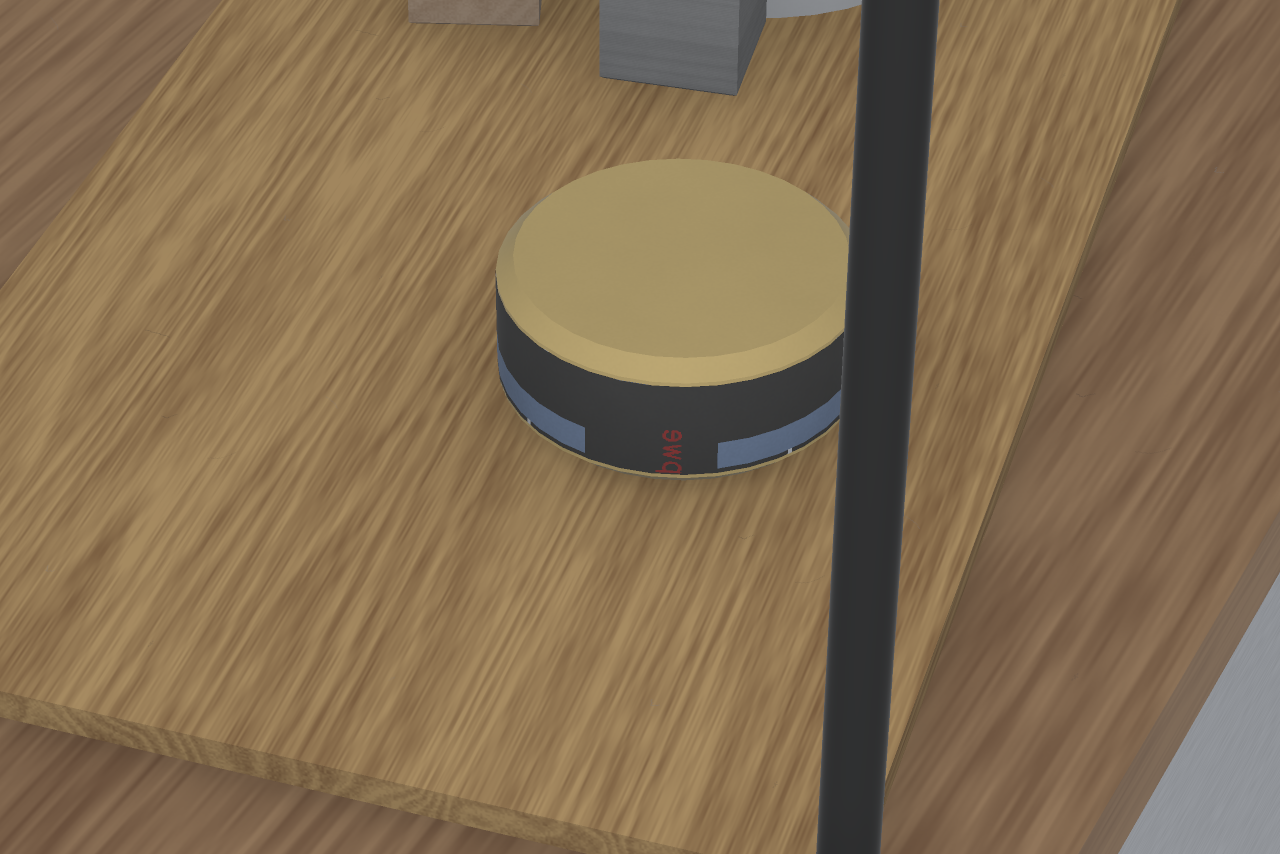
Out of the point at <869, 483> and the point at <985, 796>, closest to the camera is the point at <869, 483>.
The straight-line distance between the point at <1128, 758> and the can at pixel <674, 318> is 141 mm.
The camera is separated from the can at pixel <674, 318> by 794 mm.
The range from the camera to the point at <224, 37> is 947 mm.
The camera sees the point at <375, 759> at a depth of 734 mm.
